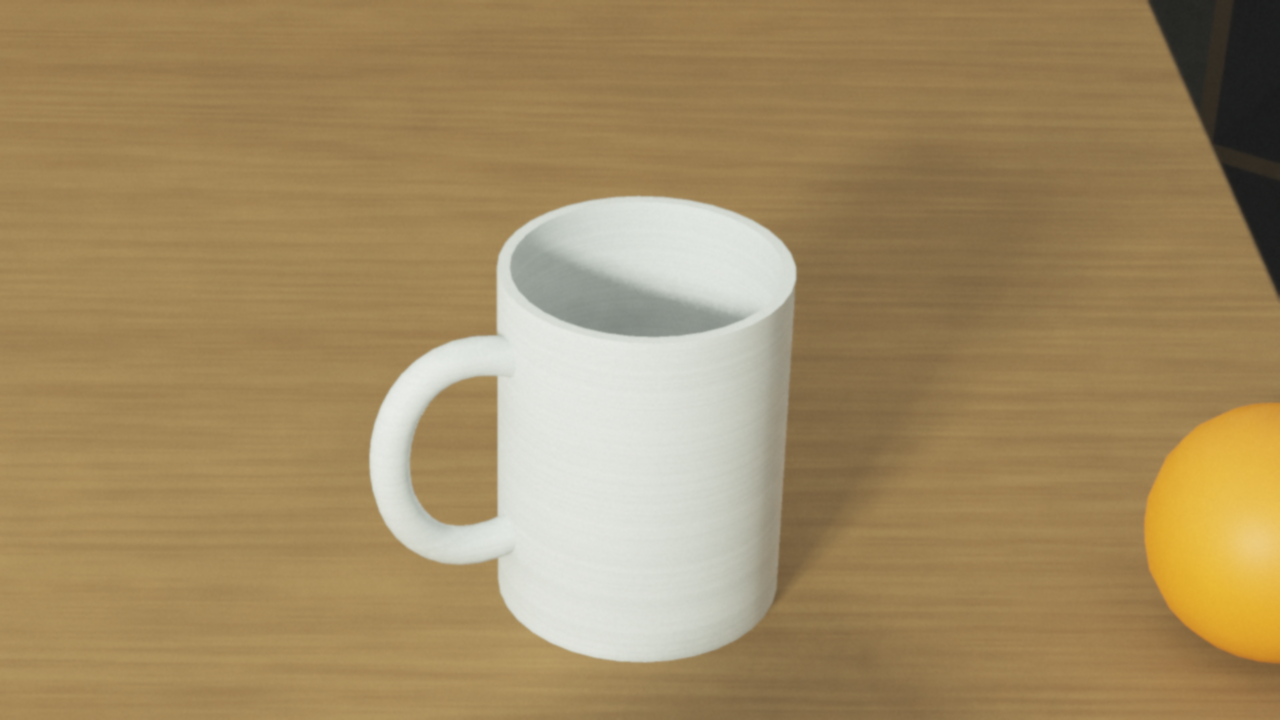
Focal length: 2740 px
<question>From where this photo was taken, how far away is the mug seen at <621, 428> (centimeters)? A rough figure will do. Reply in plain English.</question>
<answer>The mug seen at <621, 428> sits about 67 cm away.</answer>
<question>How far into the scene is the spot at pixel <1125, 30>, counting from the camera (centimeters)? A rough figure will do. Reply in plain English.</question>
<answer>Estimated at 106 cm.</answer>
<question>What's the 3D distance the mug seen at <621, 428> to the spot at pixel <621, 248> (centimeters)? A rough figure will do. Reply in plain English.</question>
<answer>Around 7 cm, point to point.</answer>
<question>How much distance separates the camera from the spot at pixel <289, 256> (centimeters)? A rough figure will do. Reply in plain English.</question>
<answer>Depth: 89 cm.</answer>
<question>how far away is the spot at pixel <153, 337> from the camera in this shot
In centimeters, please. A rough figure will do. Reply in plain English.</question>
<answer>Around 84 cm.</answer>
